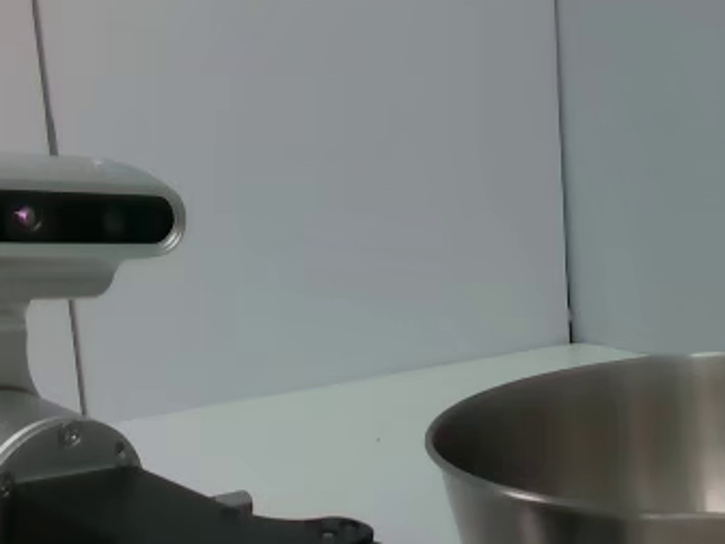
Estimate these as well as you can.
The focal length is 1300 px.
What's the z-distance of the point at 667,506 from the camera? [cm]
50.4 centimeters
Tell me how far into the scene the point at 490,422 sits, measured from the camera. [cm]
48.6 centimeters
depth from camera for the point at 309,199
[cm]
97.2 centimeters
